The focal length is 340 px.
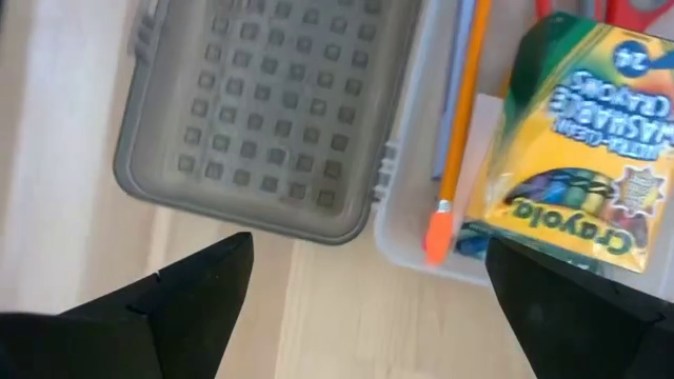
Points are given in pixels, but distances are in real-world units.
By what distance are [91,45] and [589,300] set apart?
30.7cm

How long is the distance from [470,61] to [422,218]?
0.294 feet

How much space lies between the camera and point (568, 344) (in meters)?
0.074

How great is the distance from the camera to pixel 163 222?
0.222 meters

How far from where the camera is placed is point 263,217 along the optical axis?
0.208 m

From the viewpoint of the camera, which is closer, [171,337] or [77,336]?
[77,336]

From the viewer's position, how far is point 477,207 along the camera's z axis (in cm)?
15.6

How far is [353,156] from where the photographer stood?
0.201m

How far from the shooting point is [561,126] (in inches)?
5.53

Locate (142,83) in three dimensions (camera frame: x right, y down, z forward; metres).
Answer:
(-0.108, -0.060, 0.186)

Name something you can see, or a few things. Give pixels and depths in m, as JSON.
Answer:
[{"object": "orange pencil", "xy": [461, 117], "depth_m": 0.180}, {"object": "crayon box", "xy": [569, 147], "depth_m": 0.141}, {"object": "lid", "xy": [270, 105], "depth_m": 0.209}]

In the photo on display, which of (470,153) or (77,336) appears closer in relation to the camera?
(77,336)

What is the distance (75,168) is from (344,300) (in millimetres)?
206

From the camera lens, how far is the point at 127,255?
8.89 inches

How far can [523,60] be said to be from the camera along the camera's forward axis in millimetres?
162

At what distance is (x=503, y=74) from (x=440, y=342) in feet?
0.512

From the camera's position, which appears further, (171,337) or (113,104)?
(113,104)

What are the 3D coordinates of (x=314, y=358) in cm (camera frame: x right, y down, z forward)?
(-1.5, 9.9, 20.4)
